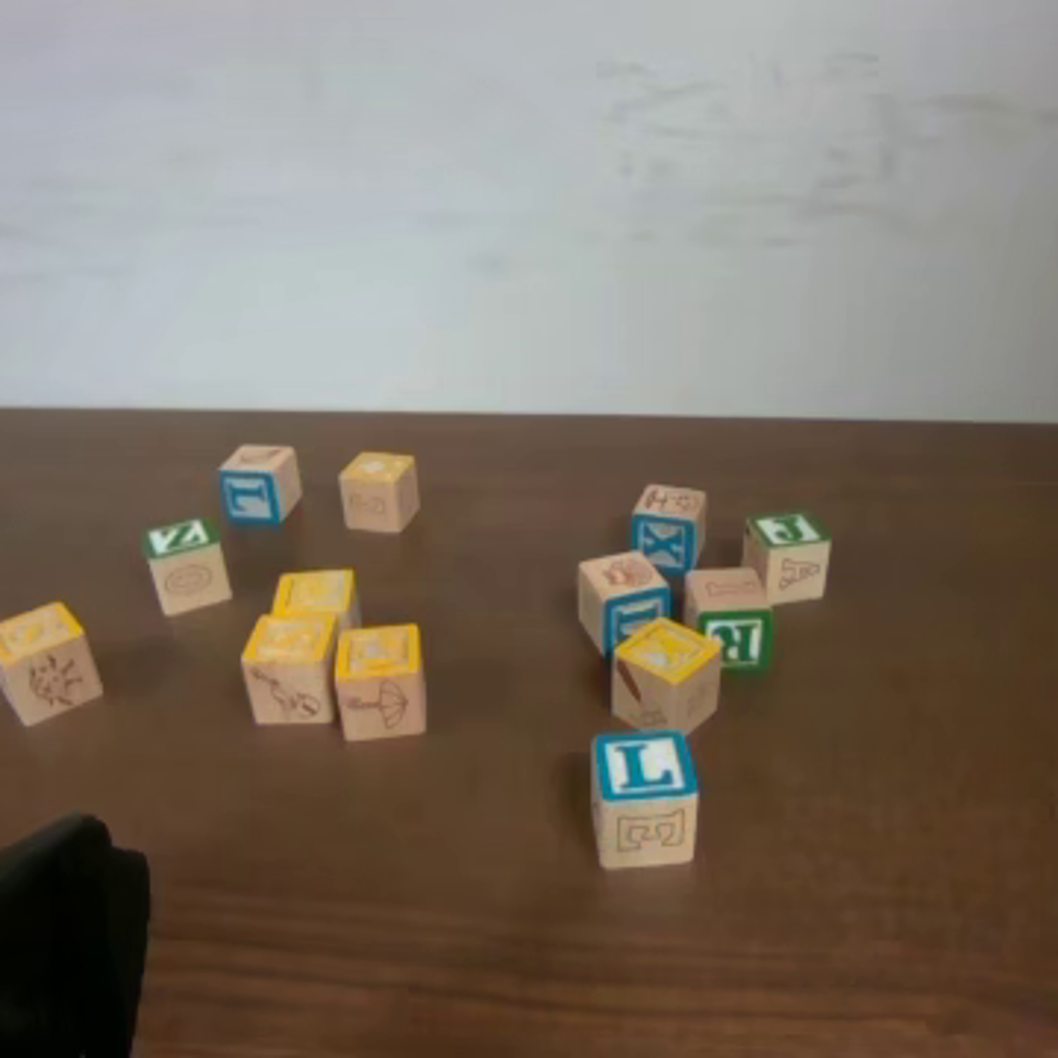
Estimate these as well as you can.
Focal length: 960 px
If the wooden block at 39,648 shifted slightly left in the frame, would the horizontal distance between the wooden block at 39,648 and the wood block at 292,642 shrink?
no
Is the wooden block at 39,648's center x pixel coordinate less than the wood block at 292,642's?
yes
